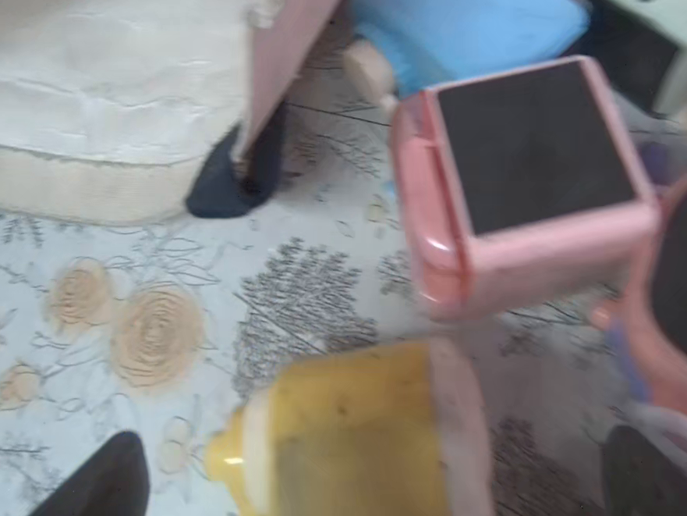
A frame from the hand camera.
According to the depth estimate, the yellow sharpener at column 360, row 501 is 15.0 centimeters from the camera.
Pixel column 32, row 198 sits 22.8 centimeters from the camera.
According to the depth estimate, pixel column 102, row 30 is 26.2 centimeters from the camera.
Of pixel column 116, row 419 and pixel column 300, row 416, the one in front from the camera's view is pixel column 300, row 416.
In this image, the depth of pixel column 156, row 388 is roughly 21.8 centimeters.
